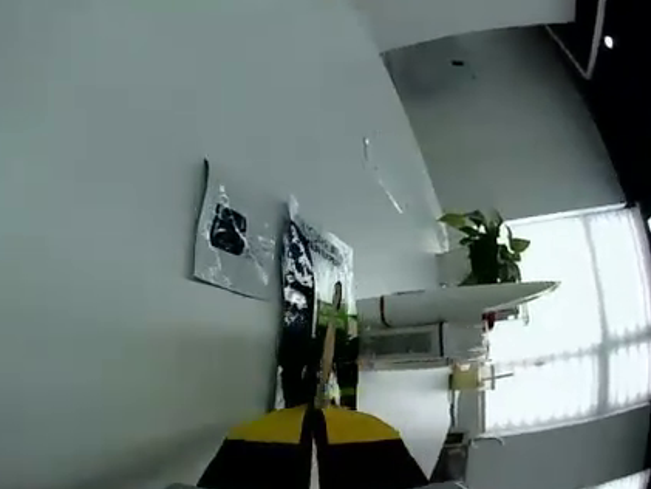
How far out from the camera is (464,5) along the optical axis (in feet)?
6.086

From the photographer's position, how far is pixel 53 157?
3.23 inches

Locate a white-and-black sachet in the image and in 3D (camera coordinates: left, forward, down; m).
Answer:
[231, 232], at (0.049, 0.167, -0.006)

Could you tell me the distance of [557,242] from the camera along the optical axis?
85.81 inches

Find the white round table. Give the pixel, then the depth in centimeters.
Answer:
[48, 172], 8.0 centimeters

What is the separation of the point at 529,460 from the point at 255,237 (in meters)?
2.891

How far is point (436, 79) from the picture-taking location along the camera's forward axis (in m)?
2.783

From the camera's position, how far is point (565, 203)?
2.155m

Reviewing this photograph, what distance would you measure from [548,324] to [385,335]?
2.552 meters

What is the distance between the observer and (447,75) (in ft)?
9.003

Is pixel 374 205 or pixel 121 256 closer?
pixel 121 256

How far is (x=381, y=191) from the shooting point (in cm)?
49.6

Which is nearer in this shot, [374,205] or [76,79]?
[76,79]

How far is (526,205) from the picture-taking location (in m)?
2.292

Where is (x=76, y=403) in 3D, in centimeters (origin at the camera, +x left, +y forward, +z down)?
(8.2, 7.5, 5.2)

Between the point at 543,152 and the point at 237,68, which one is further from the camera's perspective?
the point at 543,152

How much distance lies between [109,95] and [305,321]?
17.1 cm

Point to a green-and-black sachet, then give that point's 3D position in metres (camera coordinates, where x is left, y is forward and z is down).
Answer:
(311, 274), at (0.010, 0.225, 0.021)

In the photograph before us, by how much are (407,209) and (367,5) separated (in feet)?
7.093

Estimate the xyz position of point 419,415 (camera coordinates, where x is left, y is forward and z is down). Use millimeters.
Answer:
(-184, 547, 324)

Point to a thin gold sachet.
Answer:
(327, 356)
